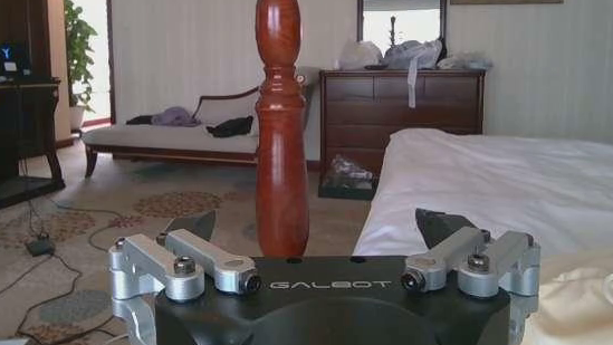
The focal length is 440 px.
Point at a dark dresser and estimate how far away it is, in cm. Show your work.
Location: (364, 103)
Edge pixels: (322, 125), (481, 125)
Size in pixels = 481 − 322 = 159 px
True size ≈ 113.6 cm
Depth = focal length × true size ÷ size in pixels = 440 × 113.6 ÷ 159 = 314.4 cm
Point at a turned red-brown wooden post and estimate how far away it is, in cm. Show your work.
Location: (283, 207)
Edge pixels: (258, 50), (298, 49)
Size in pixels = √((298 − 258)² + (50 − 49)²) = 40 px
True size ≈ 6.7 cm
Depth = focal length × true size ÷ size in pixels = 440 × 6.7 ÷ 40 = 73.7 cm
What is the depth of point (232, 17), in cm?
396.9
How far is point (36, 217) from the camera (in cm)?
262.1
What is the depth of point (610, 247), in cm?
64.2
